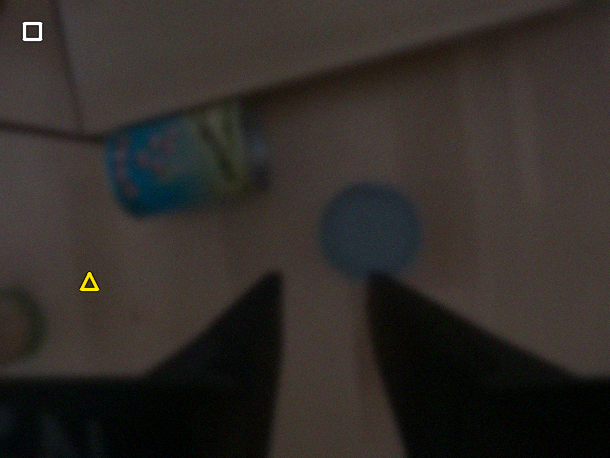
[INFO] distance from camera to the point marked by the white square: 35.0 centimeters
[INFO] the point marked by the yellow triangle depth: 35.4 centimeters
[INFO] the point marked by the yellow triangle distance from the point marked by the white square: 22.6 centimeters
